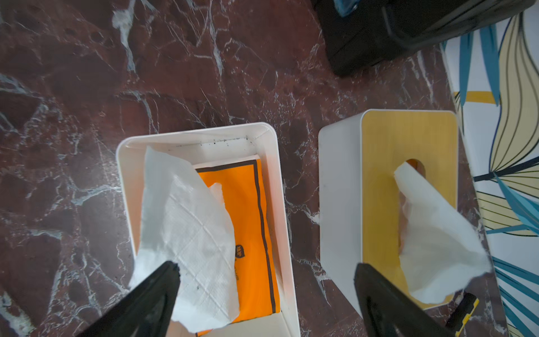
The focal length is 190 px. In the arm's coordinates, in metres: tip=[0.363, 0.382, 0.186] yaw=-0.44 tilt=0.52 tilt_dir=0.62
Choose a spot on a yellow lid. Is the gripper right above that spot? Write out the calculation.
Yellow lid: pixel (408, 139)
Where the gripper would land: (241, 221)
Error right in the picture ≈ 0.175 m
Error up in the picture ≈ 0.076 m
Picture right, in the arm's axes = (cos(yaw), sin(yaw)) = (cos(-0.44), sin(-0.44)) = (0.905, -0.426)
Picture up, in the arm's axes = (-sin(yaw), cos(yaw)) = (0.426, 0.905)
Move = error right × picture right + error up × picture up = 0.175 × (0.905, -0.426) + 0.076 × (0.426, 0.905) = (0.191, -0.006) m
New position = tip + move = (0.363, 0.382) + (0.191, -0.006) = (0.554, 0.376) m
Distance to move = √(0.191² + (-0.006)²) = 0.191 m
Lined up (within 0.02 m)? 0.191 ≥ 0.02, so no
